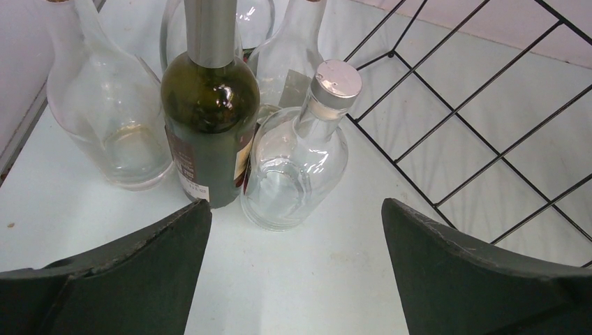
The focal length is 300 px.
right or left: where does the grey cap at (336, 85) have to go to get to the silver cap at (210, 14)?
left
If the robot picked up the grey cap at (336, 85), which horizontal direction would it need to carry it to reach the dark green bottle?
left
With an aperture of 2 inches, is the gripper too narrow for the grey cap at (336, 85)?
no
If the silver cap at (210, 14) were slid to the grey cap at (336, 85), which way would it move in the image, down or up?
down
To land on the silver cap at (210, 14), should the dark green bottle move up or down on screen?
up
